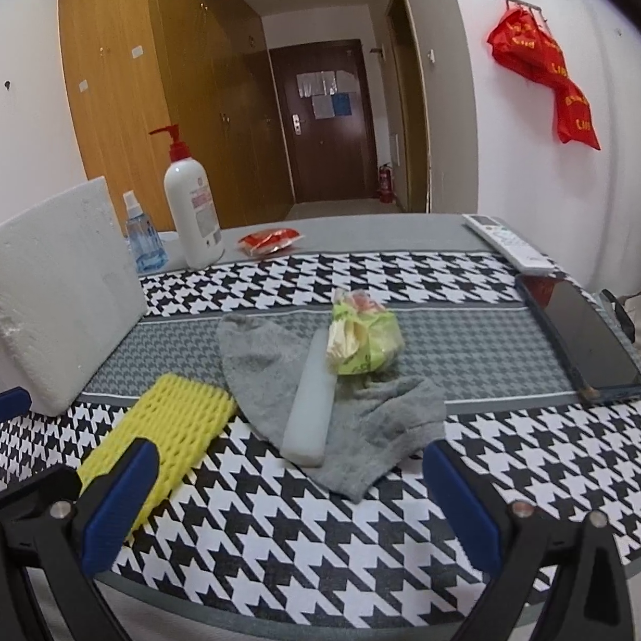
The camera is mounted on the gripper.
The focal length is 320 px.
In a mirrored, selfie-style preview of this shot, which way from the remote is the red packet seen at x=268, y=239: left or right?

right

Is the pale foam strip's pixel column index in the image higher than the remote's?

no

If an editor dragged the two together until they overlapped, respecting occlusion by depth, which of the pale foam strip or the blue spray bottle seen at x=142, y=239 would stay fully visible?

the pale foam strip

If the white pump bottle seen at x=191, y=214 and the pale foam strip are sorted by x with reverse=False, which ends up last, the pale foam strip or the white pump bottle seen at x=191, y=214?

the pale foam strip

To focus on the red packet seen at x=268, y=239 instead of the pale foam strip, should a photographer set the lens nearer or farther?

farther

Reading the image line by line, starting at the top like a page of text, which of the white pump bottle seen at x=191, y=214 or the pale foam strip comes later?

the pale foam strip

